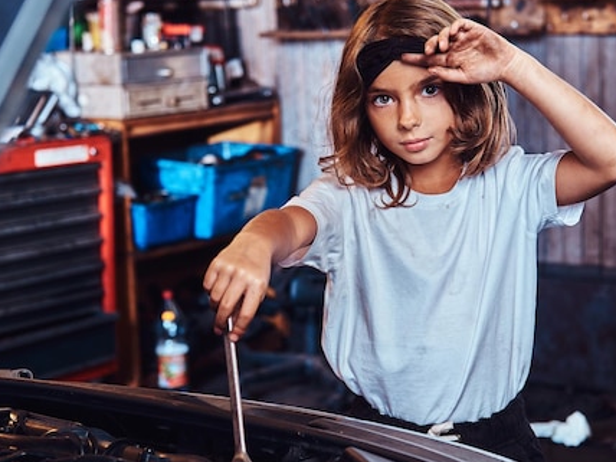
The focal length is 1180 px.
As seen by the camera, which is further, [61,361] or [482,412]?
[61,361]

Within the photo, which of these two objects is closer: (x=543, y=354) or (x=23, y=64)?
(x=23, y=64)

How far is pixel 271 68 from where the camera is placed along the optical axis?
535cm

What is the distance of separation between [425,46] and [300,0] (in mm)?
3355

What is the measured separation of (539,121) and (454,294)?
269cm

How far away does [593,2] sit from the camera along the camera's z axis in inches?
174

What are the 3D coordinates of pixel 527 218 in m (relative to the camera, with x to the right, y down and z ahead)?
(0.38, -0.02, 2.04)

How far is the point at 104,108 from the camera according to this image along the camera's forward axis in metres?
4.62

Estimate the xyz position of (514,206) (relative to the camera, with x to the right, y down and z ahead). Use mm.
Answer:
(356, -42, 2038)

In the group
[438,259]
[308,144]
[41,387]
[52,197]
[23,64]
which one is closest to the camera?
[23,64]

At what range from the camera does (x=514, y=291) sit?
6.70 feet

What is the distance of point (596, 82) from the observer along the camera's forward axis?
175 inches

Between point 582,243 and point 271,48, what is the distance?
5.51ft

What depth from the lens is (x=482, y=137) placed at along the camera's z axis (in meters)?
2.01

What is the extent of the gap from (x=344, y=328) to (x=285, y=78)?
11.0 ft

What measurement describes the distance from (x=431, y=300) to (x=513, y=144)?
1.16 feet

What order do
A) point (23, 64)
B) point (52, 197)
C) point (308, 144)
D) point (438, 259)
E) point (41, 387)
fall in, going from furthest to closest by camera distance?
point (308, 144) → point (52, 197) → point (438, 259) → point (41, 387) → point (23, 64)

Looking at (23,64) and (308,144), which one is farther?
(308,144)

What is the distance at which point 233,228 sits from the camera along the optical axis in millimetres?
5025

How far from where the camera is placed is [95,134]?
434 centimetres

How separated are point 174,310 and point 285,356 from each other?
484mm

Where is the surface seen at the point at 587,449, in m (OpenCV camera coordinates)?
(0.96, 0.75, 4.06)

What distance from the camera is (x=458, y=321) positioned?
2001mm
